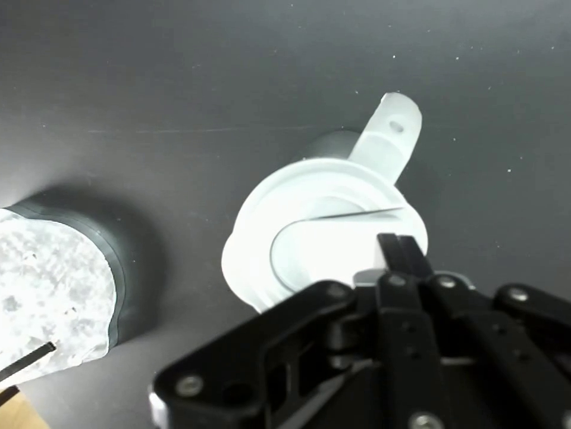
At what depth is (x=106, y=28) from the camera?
1.416 ft

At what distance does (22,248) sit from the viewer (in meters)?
0.48

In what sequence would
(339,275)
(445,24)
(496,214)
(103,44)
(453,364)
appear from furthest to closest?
(103,44) → (496,214) → (445,24) → (339,275) → (453,364)

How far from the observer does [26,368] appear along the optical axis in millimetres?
513

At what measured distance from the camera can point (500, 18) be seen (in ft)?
1.21

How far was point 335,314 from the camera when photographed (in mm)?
114

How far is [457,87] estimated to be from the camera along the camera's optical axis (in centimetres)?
38.8

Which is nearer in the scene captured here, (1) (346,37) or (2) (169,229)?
(1) (346,37)

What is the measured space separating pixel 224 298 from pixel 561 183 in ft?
1.17

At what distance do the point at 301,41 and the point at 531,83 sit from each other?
8.32 inches

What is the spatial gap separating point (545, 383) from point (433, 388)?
21mm

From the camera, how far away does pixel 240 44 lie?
413mm

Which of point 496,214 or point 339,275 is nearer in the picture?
point 339,275

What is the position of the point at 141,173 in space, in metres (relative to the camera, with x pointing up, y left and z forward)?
(0.042, 0.146, 0.459)

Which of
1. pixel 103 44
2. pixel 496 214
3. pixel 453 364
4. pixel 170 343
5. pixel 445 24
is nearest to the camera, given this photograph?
pixel 453 364

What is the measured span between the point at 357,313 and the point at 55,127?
443 millimetres

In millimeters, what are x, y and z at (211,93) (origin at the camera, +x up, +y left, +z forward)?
(116, 71, 428)

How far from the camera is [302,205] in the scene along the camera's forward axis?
19.2cm

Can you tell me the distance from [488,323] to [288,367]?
0.155 feet

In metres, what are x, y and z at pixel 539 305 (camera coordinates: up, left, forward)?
(-0.024, -0.067, 0.111)

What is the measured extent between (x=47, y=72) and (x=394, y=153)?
39.6 cm

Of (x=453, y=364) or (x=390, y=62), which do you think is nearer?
(x=453, y=364)

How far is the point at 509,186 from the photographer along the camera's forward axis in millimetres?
400
